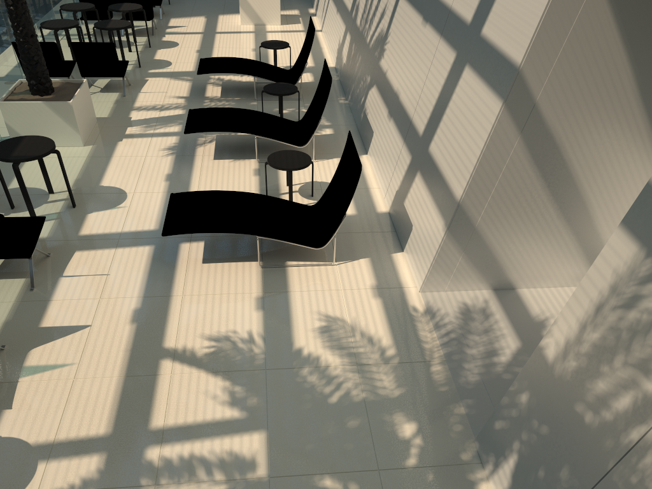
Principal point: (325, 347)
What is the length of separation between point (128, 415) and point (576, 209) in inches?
178

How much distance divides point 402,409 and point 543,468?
1356 millimetres

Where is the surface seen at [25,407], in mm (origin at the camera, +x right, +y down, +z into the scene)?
(-2445, 489, 4522)

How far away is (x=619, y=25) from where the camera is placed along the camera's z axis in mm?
4269

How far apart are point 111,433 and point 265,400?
124cm

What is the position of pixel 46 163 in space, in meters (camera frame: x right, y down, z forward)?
(-3.94, -2.59, 7.81)

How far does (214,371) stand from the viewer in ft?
16.1

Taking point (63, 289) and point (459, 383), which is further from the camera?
point (63, 289)

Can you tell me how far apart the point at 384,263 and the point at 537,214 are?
66.1 inches

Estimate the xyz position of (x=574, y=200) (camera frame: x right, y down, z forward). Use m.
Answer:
(2.36, -1.40, 5.28)

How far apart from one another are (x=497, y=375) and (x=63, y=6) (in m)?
12.0

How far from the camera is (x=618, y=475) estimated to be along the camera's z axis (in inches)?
116

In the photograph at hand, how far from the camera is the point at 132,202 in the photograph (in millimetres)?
7080

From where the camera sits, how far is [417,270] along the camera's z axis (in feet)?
19.5

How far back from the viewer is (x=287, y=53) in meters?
12.2

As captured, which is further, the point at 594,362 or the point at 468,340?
the point at 468,340

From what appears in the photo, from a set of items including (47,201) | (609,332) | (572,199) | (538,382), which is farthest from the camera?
(47,201)

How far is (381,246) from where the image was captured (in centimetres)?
648

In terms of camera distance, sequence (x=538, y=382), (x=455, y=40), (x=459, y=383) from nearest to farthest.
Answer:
(x=538, y=382) < (x=459, y=383) < (x=455, y=40)

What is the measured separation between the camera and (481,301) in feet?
18.9

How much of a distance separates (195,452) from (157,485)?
1.21 feet

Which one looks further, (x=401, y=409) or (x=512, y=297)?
(x=512, y=297)

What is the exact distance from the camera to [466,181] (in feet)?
16.6
